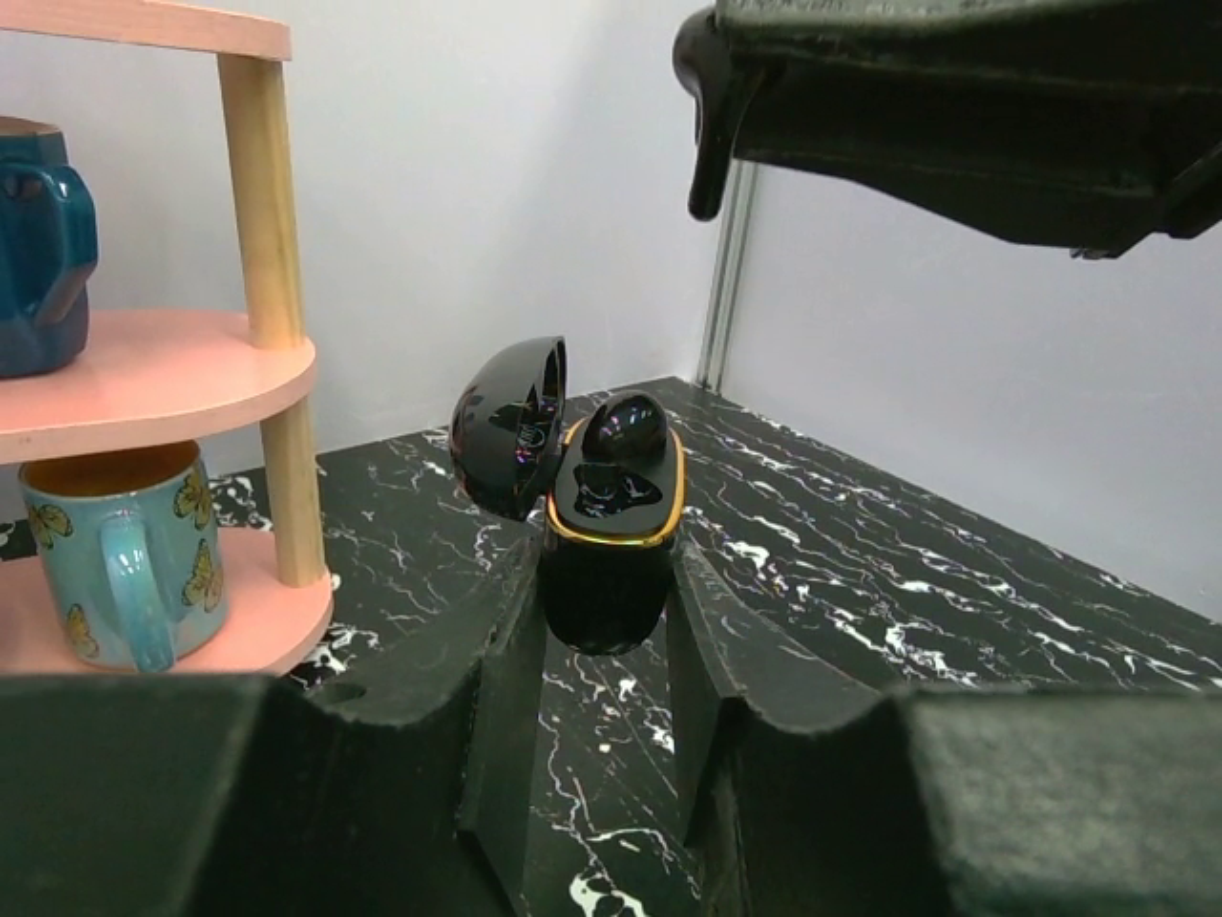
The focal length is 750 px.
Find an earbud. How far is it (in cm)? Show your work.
Location: (625, 430)
Edges: (587, 426), (667, 426)
Span in pixels = 667 - 587 = 80 px
Actual span ≈ 1.3 cm
Distance from the camera = focal length × actual span / span in pixels = 750 × 1.3 / 80 = 12.2 cm
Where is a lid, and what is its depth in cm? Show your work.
Location: (506, 415)
Edges: (500, 515), (511, 345)
Span in pixels = √((511 - 500)² + (515 - 345)²) = 170 px
Actual span ≈ 2.8 cm
Distance from the camera = focal length × actual span / span in pixels = 750 × 2.8 / 170 = 12.4 cm
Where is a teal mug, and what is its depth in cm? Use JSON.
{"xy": [121, 520], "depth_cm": 36.4}
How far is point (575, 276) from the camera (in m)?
0.855
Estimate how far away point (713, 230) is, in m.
0.972
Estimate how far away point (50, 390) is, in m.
0.350
